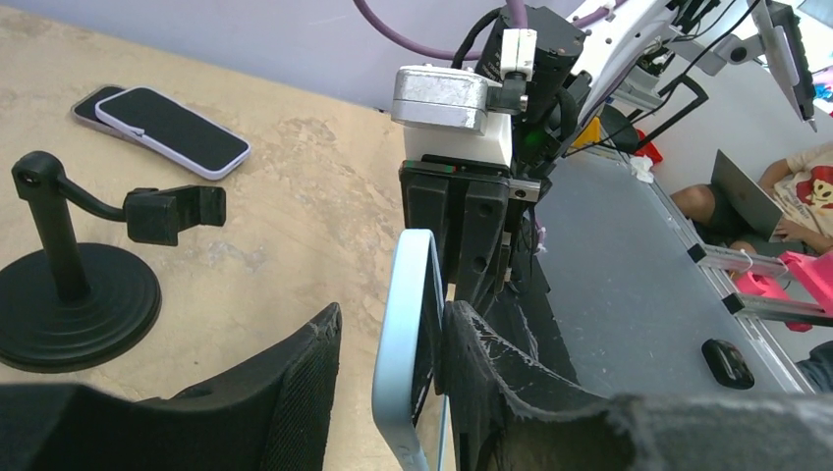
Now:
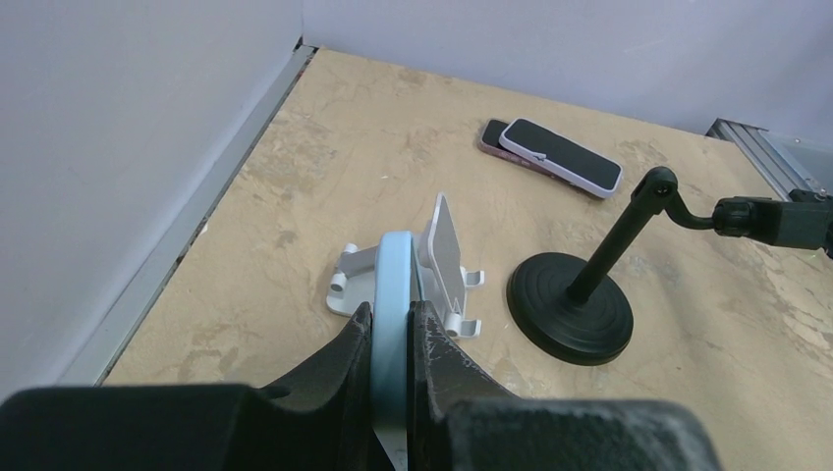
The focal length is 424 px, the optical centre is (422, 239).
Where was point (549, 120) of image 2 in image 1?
[208, 91]
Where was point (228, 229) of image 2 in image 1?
out of view
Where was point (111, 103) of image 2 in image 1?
out of view
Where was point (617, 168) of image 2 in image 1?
[243, 147]
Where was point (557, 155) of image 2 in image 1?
[163, 131]
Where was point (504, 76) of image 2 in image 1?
[179, 37]
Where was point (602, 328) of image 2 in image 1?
[91, 328]
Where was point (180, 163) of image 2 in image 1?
out of view
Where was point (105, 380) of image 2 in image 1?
out of view
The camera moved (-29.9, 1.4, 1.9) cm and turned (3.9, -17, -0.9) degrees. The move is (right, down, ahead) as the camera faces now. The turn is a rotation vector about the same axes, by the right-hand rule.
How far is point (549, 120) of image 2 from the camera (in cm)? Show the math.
In image 1: (208, 91)
Lens distortion: small
With the camera's turn undone = (208, 91) rotated by (-3.9, 17, 0.9) degrees = (353, 133)
Disparity in x = 353 - 549 = -196 px
Pixels from centre = 353 - 422 = -69 px
Depth = (focal length * move right - pixels from centre * move ahead) / disparity = (424 * (-29.9) - (-69) * 1.9) / (-196) = (-12677.6 - (-131.1)) / (-196) = -12546.5 / (-196) = 64.0 cm
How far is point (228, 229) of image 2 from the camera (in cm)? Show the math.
In image 1: out of view, so can't triangulate
Depth by eye ≈ 36.6 cm
